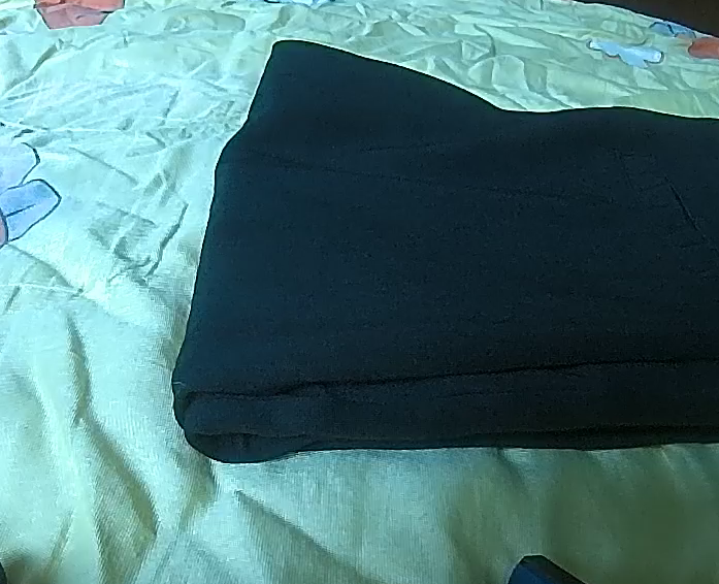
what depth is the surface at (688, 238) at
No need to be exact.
23 cm

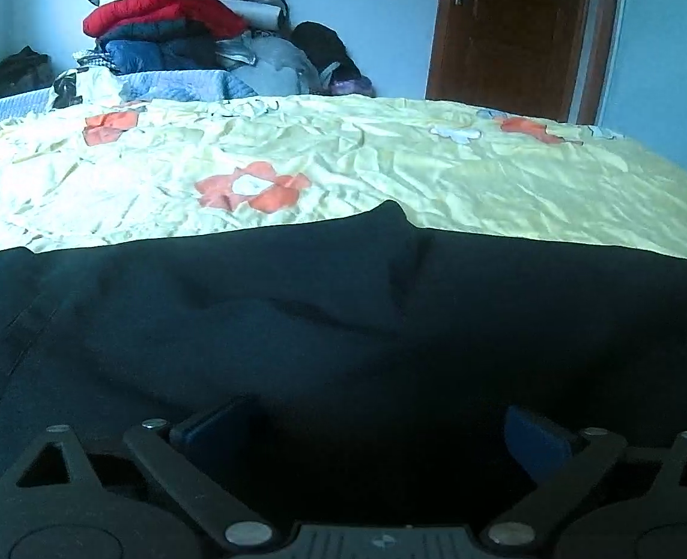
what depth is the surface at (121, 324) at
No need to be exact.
17 cm

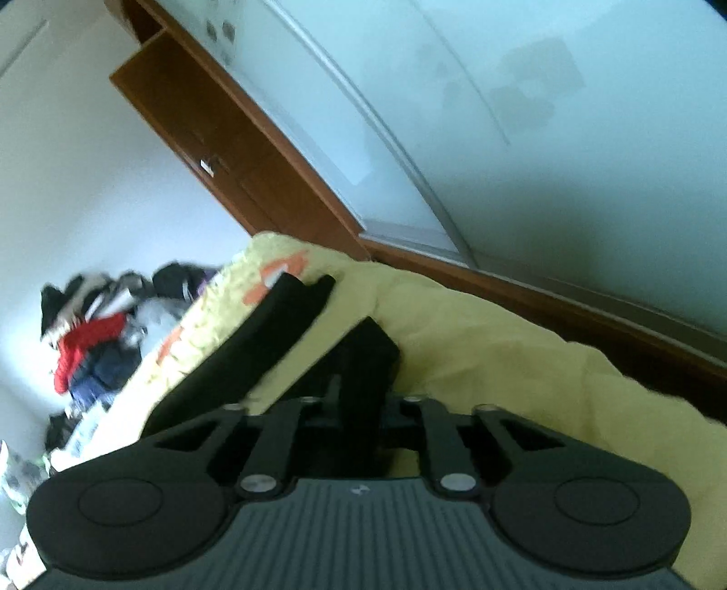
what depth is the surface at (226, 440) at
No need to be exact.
7 cm

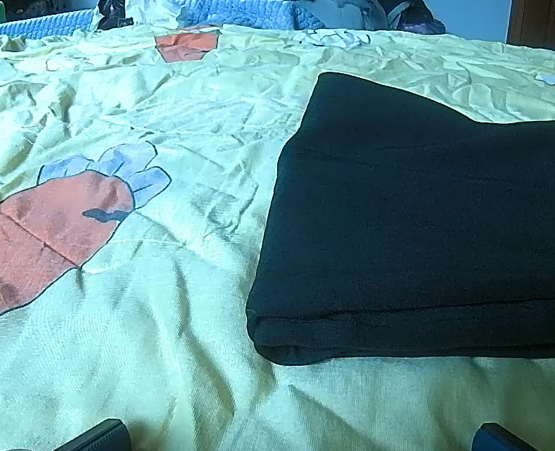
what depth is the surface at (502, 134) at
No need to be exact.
27 cm

